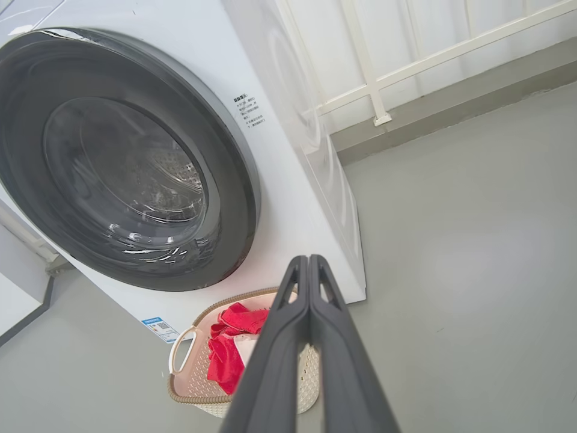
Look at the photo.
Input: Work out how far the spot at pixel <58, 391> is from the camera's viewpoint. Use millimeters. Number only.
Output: 974
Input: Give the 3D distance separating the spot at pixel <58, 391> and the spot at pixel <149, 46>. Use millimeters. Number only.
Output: 1171
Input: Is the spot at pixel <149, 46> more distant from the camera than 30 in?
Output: no
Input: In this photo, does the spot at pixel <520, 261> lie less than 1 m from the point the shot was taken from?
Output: yes
